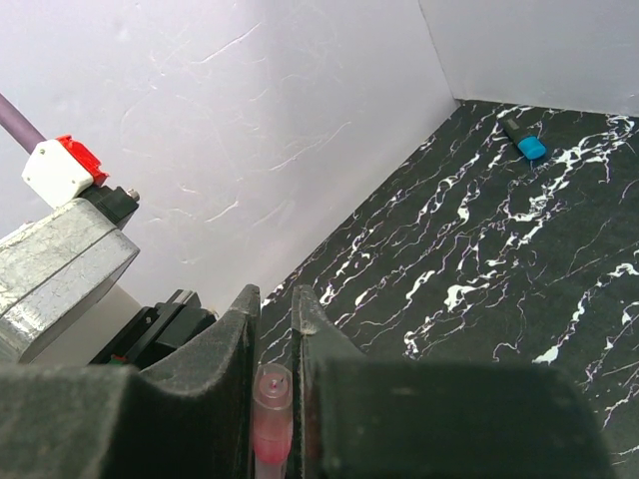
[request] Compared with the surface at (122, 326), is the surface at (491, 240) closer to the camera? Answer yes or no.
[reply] no
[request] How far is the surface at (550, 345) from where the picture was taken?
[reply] about 44.0 centimeters
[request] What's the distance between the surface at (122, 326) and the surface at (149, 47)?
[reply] about 47.8 centimeters
